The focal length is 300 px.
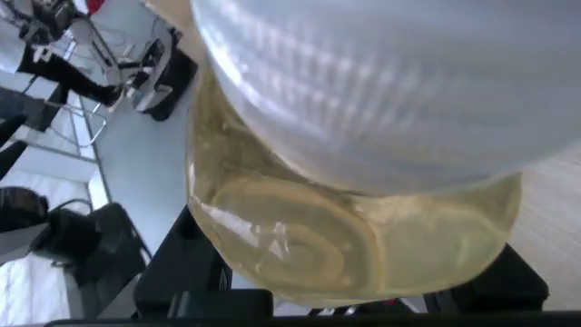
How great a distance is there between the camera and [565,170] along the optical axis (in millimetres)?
276

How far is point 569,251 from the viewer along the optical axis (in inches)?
10.08

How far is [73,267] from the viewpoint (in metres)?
0.714

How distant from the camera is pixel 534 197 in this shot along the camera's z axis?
28.3 cm

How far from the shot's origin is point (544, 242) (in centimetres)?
26.7

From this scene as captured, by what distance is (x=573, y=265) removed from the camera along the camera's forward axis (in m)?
0.252
